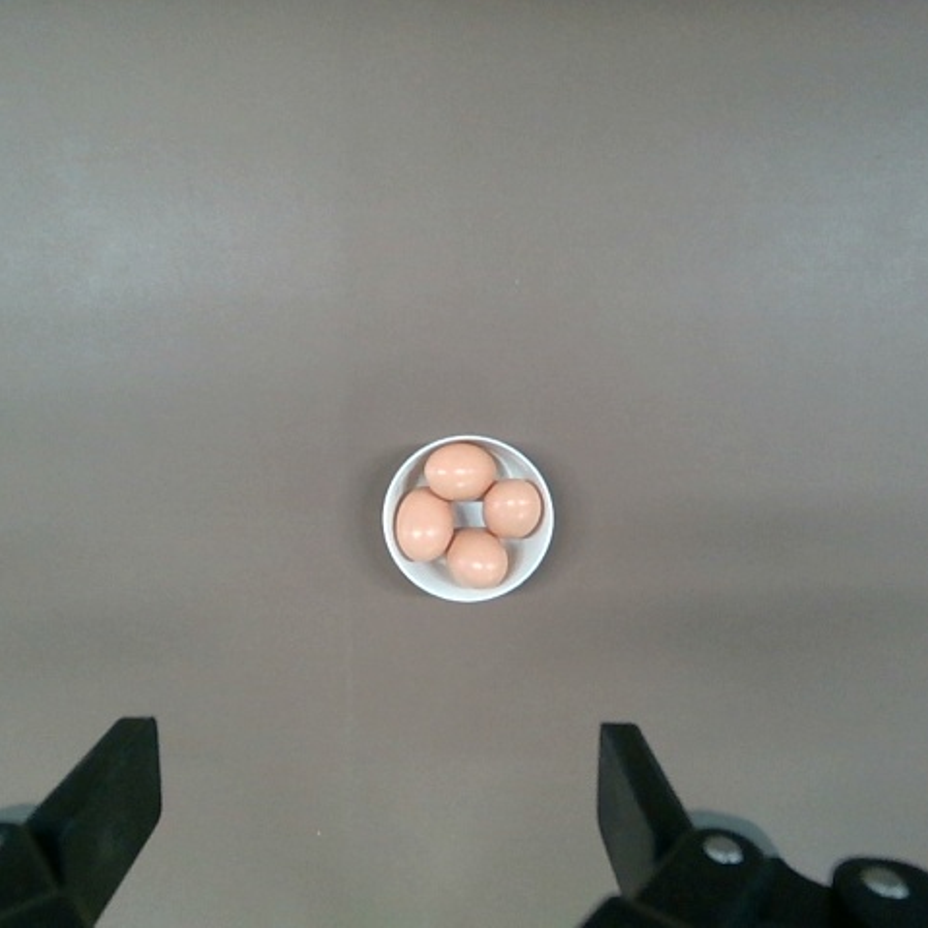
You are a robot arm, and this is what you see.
What's the along-axis gap between the gripper tips and the white bowl at <527, 551>? [centimetres] Leave out the unit. Answer: 37.2
how much to nudge the hand left or right for the white bowl at <527, 551>
[centimetres] Leave out the unit. Positive means right. Answer: 8.1
By how much, and which way, is the brown egg at <458, 467> off to the side of the gripper? [centimetres] Leave out the unit. Positive means right. Answer: 3.0
How far forward along the gripper's axis does the brown egg at <458, 467> sit relative to the gripper's fingertips? [centimetres] Leave out the unit. Answer: 35.8
